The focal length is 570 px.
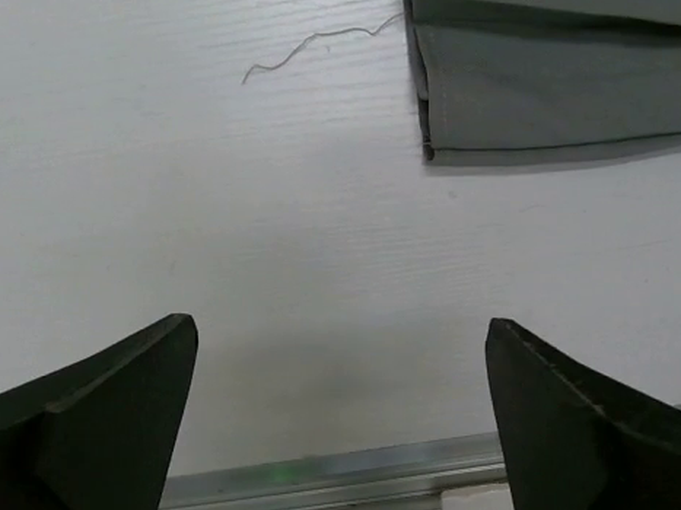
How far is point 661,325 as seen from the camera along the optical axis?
0.990 ft

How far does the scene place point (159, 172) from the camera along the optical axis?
29.0cm

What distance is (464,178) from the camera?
0.951 feet

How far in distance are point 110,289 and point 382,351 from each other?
0.479 ft

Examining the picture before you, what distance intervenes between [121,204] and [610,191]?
24.9cm

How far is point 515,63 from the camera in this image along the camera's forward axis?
0.27 m

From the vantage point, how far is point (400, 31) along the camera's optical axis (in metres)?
0.28

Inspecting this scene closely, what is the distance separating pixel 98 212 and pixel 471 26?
0.21 metres

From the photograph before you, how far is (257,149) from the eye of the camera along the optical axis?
0.943ft

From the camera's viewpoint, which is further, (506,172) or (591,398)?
(506,172)

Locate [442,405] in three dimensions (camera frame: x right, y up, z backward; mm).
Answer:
(56, -82, -310)

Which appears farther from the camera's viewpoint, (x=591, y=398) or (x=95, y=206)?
(x=95, y=206)

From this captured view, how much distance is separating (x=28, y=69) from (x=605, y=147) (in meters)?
0.29

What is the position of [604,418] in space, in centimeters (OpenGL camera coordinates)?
(3.8, -2.4, -8.0)

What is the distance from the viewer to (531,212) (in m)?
0.29

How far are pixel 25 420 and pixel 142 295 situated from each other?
0.745 ft

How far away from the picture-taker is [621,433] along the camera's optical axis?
73 millimetres

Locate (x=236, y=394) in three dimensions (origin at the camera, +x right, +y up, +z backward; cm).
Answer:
(-5.5, -7.5, -30.9)

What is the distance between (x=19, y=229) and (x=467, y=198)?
0.23 meters

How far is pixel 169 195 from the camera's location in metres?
0.29
